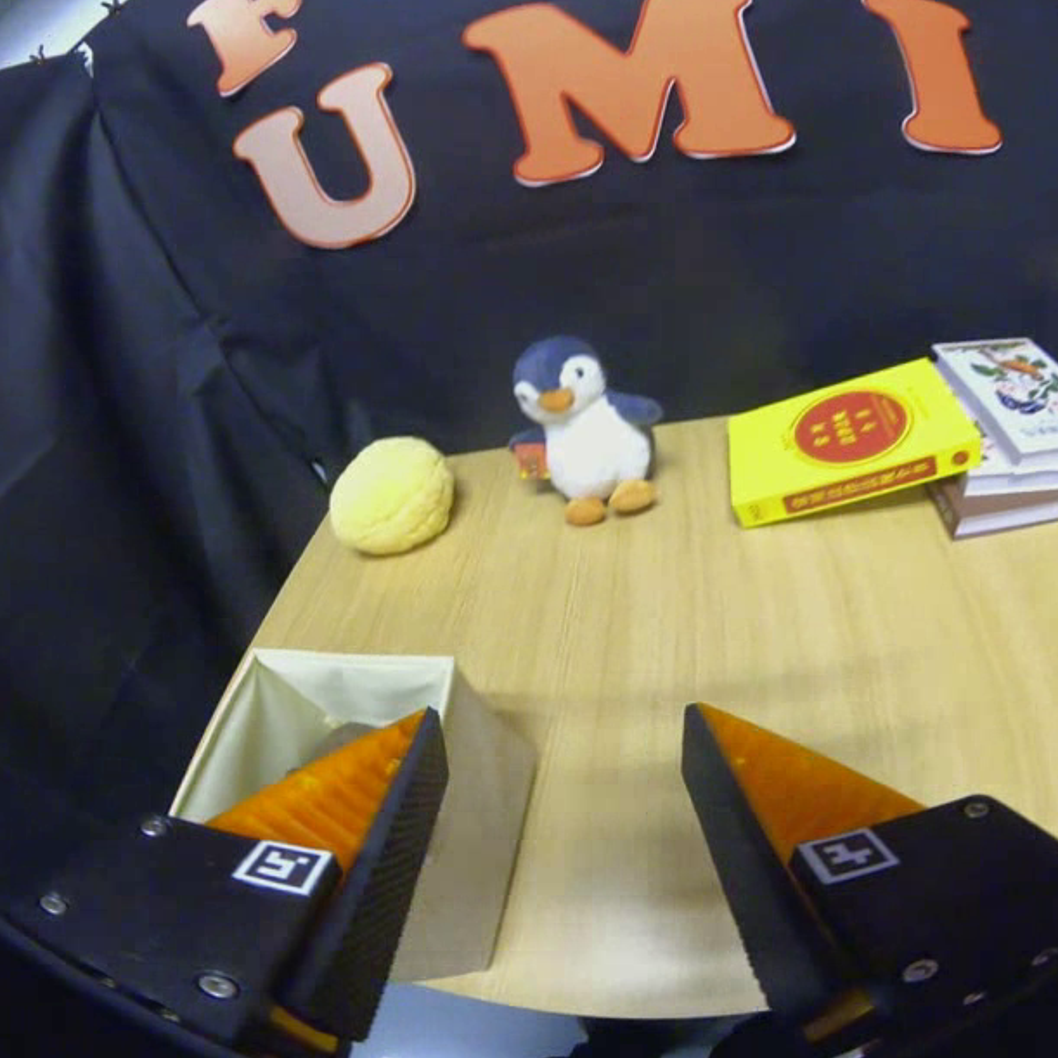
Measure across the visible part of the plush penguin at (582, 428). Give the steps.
Physical size ≈ 12.9 cm
Opposite edges: (543, 435), (656, 418)
Apparent size = sqrt((656 - 543)^2 + (435 - 418)^2) = 114 px
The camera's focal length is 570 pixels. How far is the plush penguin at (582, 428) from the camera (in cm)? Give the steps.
Distance from the camera = focal length * physical size / apparent size = 570 * 12.9 / 114 = 64.5 cm
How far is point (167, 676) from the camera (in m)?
0.819
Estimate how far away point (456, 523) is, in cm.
71.1
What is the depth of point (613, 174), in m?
0.616
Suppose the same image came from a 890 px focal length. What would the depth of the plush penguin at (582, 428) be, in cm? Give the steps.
Distance from the camera = focal length * physical size / apparent size = 890 * 12.9 / 114 = 100.7 cm
